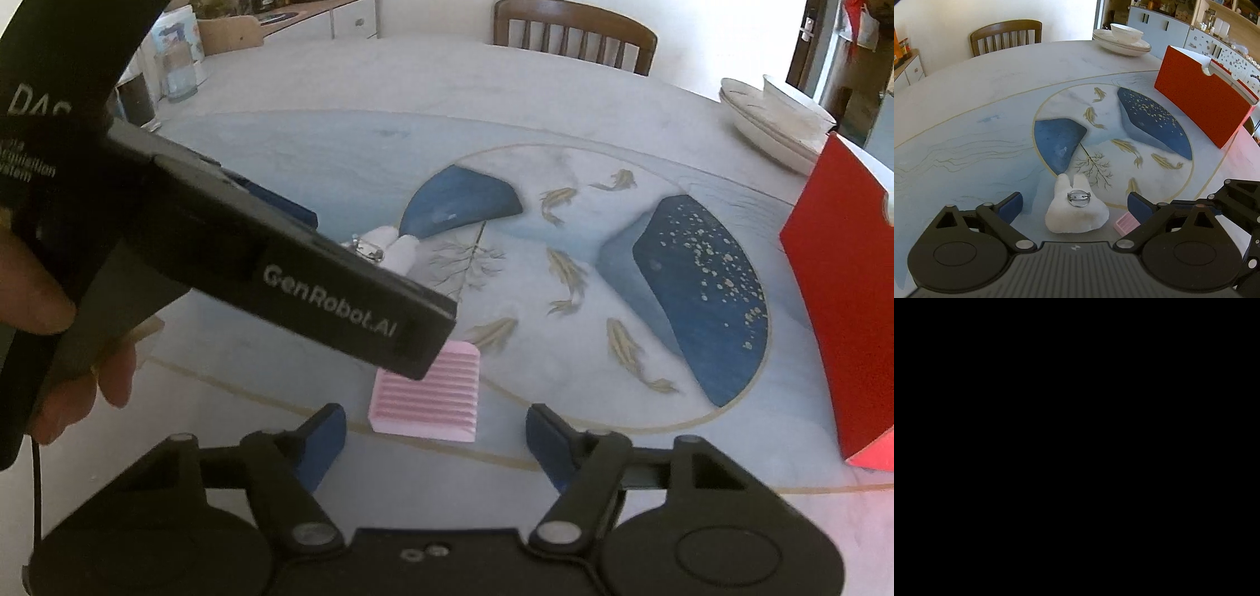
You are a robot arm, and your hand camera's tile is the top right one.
From the viewpoint of this photo, the red box seen at (1202, 103) is 24.7 cm away.
Seen from the camera, the worktop seen at (985, 92) lies at a depth of 27.8 cm.
As far as I can tell, the white plush brooch seen at (1077, 212) is 13.4 cm from the camera.
In this image, the spot at (1114, 107) is behind the spot at (951, 215) by roughly 19.8 cm.
The camera depth at the spot at (959, 251) is 4.6 cm.
The vector from the white plush brooch seen at (1077, 212) to the spot at (959, 251) has a length of 10.0 cm.
